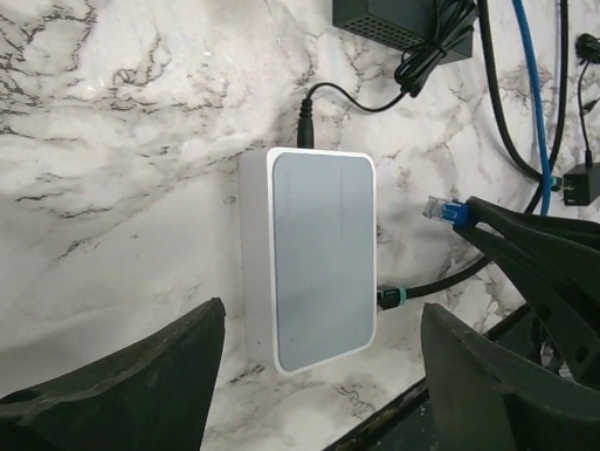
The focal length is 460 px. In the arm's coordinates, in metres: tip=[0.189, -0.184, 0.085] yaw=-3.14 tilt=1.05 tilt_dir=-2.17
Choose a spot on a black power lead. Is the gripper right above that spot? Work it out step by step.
Black power lead: pixel (454, 12)
Going straight down, the gripper lands at: (208, 291)
Error right in the image ≈ 0.131 m
Error up in the image ≈ 0.148 m
Image right, in the arm's axes = (cos(yaw), sin(yaw)) = (cos(-3.14), sin(-3.14)) = (-1.000, -0.002)
Image up, in the arm's axes = (-sin(yaw), cos(yaw)) = (0.002, -1.000)
Move = error right × image right + error up × image up = 0.131 × (-1.000, -0.002) + 0.148 × (0.002, -1.000) = (-0.131, -0.148) m
Target = tip + move = (0.189, -0.184) + (-0.131, -0.148) = (0.058, -0.332) m
Distance to move = √((-0.131)² + (-0.148)²) = 0.198 m
Lined up (within 0.02 m)? 0.198 ≥ 0.02, so no
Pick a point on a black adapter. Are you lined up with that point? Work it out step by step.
Black adapter: pixel (384, 6)
Going straight down, the gripper lands at: (208, 291)
Error right in the image ≈ 0.083 m
Error up in the image ≈ 0.138 m
Image right, in the arm's axes = (cos(yaw), sin(yaw)) = (cos(-3.14), sin(-3.14)) = (-1.000, -0.002)
Image up, in the arm's axes = (-sin(yaw), cos(yaw)) = (0.002, -1.000)
Move = error right × image right + error up × image up = 0.083 × (-1.000, -0.002) + 0.138 × (0.002, -1.000) = (-0.083, -0.138) m
Target = tip + move = (0.189, -0.184) + (-0.083, -0.138) = (0.106, -0.322) m
Distance to move = √((-0.083)² + (-0.138)²) = 0.161 m
Lined up (within 0.02 m)? 0.161 ≥ 0.02, so no
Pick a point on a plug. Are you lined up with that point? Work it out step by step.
Plug: pixel (581, 182)
Going straight down, the gripper lands at: (208, 291)
Error right in the image ≈ 0.406 m
Error up in the image ≈ 0.071 m
Image right, in the arm's axes = (cos(yaw), sin(yaw)) = (cos(-3.14), sin(-3.14)) = (-1.000, -0.002)
Image up, in the arm's axes = (-sin(yaw), cos(yaw)) = (0.002, -1.000)
Move = error right × image right + error up × image up = 0.406 × (-1.000, -0.002) + 0.071 × (0.002, -1.000) = (-0.406, -0.072) m
Target = tip + move = (0.189, -0.184) + (-0.406, -0.072) = (-0.217, -0.256) m
Distance to move = √((-0.406)² + (-0.072)²) = 0.412 m
Lined up (within 0.02 m)? 0.412 ≥ 0.02, so no
